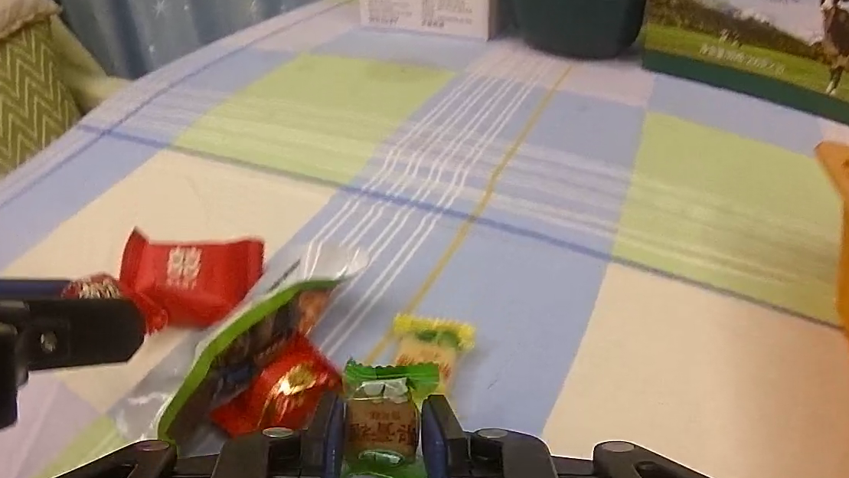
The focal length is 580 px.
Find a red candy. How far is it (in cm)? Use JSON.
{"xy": [194, 282], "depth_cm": 23.3}
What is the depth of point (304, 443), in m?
0.101
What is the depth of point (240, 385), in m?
0.197
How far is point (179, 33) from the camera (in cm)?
103.5
